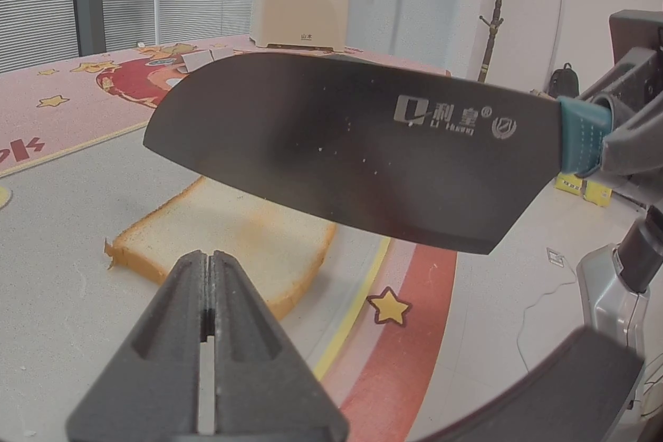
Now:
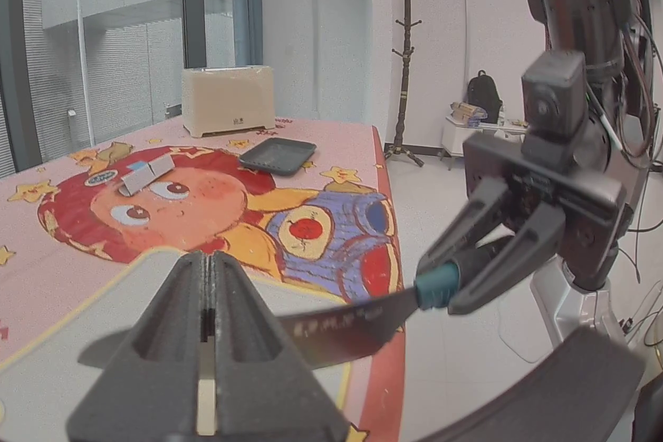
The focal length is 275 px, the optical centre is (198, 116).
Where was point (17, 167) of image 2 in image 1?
hidden
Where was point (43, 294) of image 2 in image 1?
[86, 125]
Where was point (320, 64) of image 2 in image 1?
[402, 19]
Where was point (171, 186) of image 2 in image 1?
hidden
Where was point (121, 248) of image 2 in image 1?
hidden
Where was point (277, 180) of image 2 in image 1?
hidden
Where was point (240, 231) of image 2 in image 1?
hidden
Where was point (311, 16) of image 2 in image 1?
out of view
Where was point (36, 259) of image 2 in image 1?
[87, 104]
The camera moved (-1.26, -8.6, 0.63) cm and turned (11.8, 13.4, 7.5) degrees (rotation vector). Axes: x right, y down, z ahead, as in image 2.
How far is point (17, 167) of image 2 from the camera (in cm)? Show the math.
Match in image 1: hidden, so can't triangulate
Depth ≈ 108.8 cm
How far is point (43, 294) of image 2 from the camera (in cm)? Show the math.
Match in image 1: (86, 125)
Lens distortion: too large to triangulate
Depth ≈ 19.6 cm
